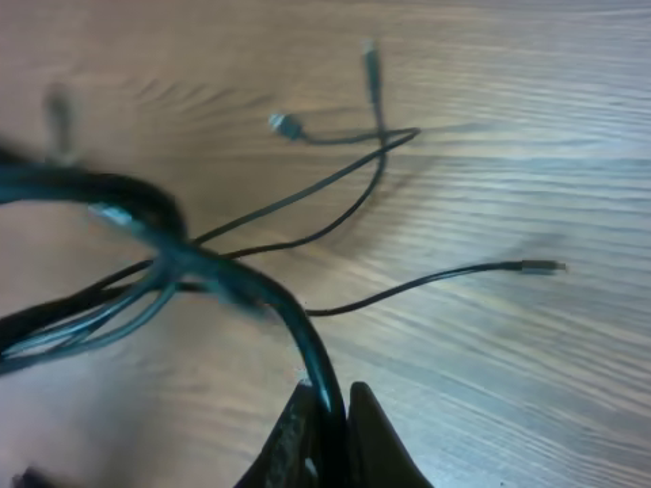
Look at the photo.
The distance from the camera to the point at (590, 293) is 11.4 inches.
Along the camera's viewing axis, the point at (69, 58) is 20.1 inches out.
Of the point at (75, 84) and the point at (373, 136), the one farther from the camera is the point at (75, 84).
